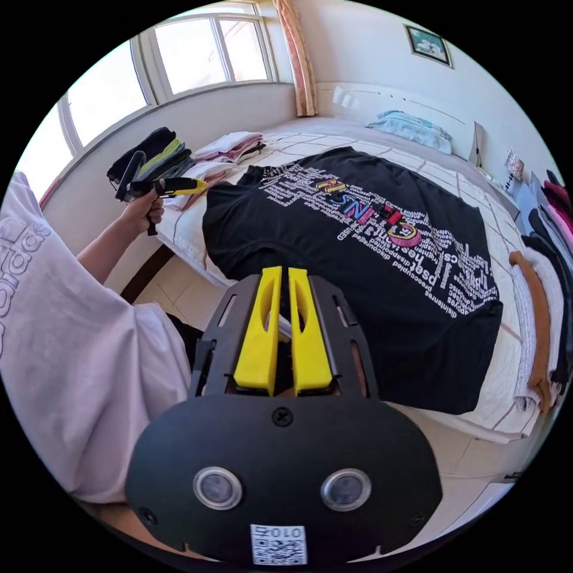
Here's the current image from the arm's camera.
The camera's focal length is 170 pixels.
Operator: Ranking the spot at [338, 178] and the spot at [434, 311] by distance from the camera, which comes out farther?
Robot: the spot at [338, 178]
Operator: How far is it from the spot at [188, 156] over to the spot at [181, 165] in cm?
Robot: 6.2 cm
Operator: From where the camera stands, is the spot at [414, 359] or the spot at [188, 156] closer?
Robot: the spot at [414, 359]
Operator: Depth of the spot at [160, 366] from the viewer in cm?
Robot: 18.6 cm
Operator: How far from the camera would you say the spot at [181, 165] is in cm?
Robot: 63.6 cm
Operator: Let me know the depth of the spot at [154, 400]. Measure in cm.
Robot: 14.5 cm
